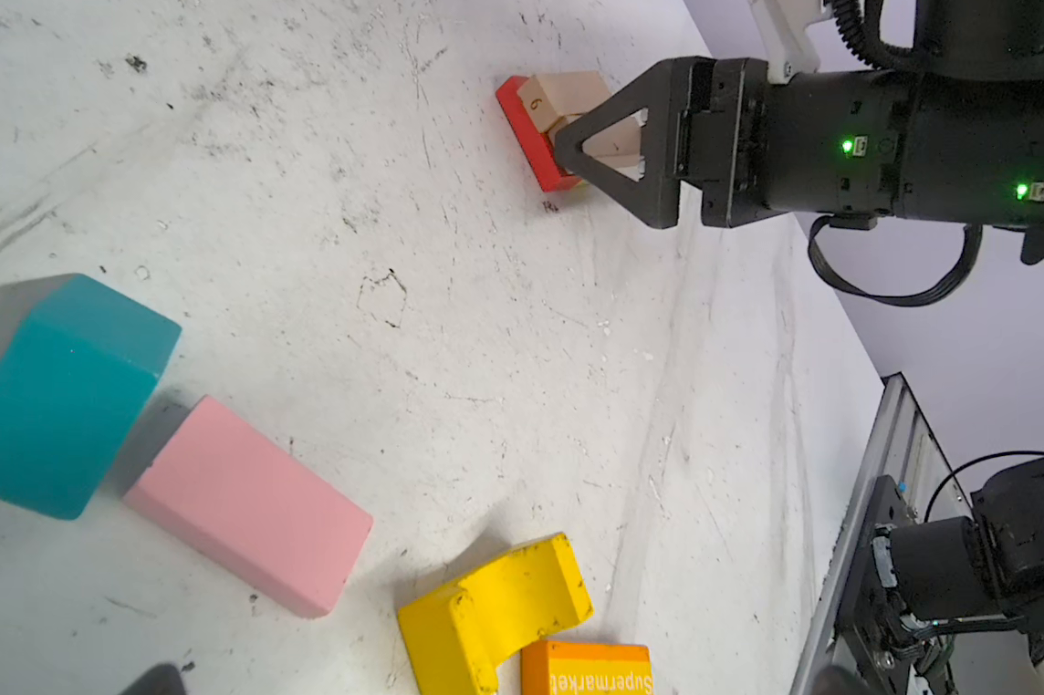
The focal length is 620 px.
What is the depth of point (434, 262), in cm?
26.7
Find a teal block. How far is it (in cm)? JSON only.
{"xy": [85, 362], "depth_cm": 14.2}
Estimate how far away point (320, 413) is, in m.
0.206
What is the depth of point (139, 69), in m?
0.206
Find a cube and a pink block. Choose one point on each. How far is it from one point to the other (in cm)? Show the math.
Cube: pixel (584, 685), depth ≈ 22.1 cm
Pink block: pixel (224, 491), depth ≈ 16.3 cm
Gap in the image plane ≈ 12.8 cm
Depth gap = 22.1 - 16.3 = 5.8 cm
Distance = sqrt(gap in the image plane^2 + depth gap^2) = sqrt(12.8^2 + 5.8^2) = 14.1 cm
